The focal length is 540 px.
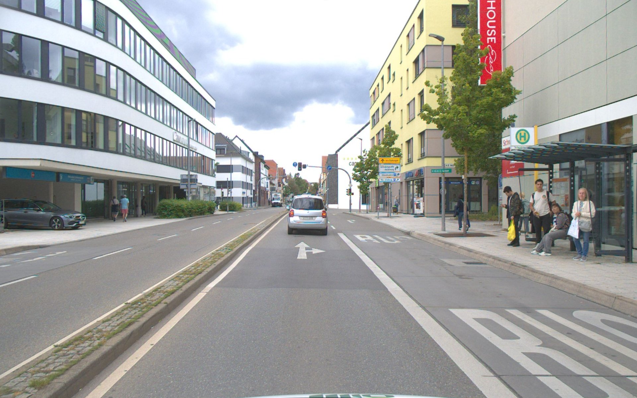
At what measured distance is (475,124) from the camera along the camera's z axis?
66.6ft

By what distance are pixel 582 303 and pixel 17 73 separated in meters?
37.2

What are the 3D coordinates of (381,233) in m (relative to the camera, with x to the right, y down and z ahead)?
(2.60, 1.61, 23.99)

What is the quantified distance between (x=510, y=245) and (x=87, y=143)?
2990cm

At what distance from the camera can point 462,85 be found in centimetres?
1959

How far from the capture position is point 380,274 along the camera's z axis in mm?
10812

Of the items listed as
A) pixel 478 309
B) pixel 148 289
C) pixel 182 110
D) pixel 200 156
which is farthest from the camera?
pixel 200 156

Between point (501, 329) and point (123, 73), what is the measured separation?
129 feet

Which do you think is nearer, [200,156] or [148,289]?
[148,289]

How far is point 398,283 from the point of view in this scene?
32.1 feet

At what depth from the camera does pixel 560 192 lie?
14.7 metres

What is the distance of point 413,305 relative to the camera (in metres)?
7.70

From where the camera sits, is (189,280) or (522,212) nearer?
(189,280)

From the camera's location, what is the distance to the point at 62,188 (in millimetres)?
34460

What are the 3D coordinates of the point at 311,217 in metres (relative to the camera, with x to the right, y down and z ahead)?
(-0.51, 0.81, 21.19)

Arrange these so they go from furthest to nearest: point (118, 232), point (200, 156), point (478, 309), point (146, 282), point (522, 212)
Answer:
point (200, 156)
point (118, 232)
point (522, 212)
point (146, 282)
point (478, 309)

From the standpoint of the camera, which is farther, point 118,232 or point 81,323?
point 118,232

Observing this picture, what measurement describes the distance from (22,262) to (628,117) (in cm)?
1648

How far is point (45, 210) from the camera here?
86.7 feet

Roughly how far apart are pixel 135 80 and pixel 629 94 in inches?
1469

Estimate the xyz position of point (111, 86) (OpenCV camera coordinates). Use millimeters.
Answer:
(-16521, -8156, 41774)

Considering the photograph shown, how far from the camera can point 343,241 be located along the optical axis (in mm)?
18895

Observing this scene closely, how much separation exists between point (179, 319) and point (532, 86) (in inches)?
709
